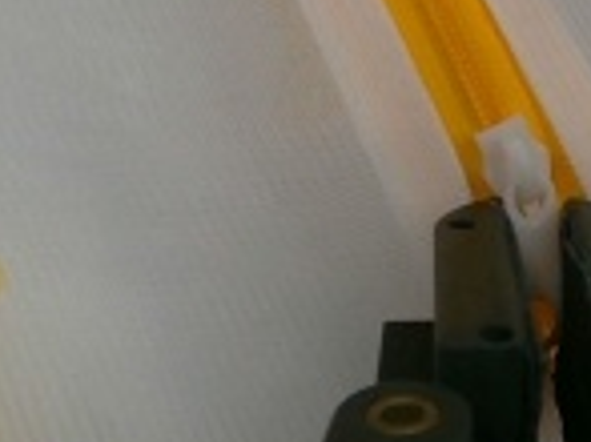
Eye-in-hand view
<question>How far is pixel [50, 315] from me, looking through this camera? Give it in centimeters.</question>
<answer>10.2 cm.</answer>
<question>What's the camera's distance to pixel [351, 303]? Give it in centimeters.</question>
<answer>10.6 cm.</answer>
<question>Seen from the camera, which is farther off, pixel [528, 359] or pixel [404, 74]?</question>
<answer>Pixel [404, 74].</answer>
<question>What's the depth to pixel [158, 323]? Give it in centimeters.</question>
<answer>10.2 cm.</answer>
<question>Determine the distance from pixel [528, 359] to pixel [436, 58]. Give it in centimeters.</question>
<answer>5.2 cm.</answer>
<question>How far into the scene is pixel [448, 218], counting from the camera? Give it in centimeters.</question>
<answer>9.4 cm.</answer>
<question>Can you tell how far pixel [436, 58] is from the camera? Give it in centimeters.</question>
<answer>11.3 cm.</answer>
